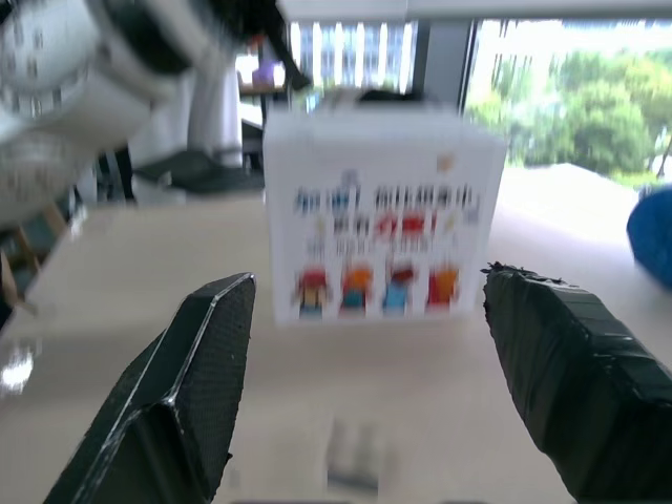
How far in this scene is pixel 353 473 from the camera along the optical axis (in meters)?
0.193

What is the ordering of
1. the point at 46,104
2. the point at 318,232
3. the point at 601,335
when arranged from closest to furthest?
the point at 601,335, the point at 46,104, the point at 318,232

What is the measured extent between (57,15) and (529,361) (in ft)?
0.775

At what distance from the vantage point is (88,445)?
0.184ft

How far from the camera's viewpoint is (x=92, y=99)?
0.203 metres

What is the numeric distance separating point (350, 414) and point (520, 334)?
157mm

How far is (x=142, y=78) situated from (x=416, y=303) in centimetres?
22.4

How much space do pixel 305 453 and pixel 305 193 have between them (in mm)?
150

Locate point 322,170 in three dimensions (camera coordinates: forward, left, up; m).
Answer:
(0.258, 0.005, 0.051)

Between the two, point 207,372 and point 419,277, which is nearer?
point 207,372

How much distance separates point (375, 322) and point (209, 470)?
0.230m

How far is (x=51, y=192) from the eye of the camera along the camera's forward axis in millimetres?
244

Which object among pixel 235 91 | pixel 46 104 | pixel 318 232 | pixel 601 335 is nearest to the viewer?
pixel 601 335

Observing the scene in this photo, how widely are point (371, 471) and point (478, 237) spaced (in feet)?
0.527

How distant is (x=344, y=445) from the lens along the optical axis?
20.6cm

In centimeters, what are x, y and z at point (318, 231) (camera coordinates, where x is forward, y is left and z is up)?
(27.6, 0.8, 1.4)

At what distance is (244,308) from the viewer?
0.096m

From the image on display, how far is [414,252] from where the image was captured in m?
0.284

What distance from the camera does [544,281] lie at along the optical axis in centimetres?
8.0

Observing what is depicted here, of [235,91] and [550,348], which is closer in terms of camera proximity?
[550,348]

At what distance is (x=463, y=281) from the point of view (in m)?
0.294

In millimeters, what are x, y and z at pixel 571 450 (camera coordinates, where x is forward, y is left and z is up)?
(69, -41, -34)
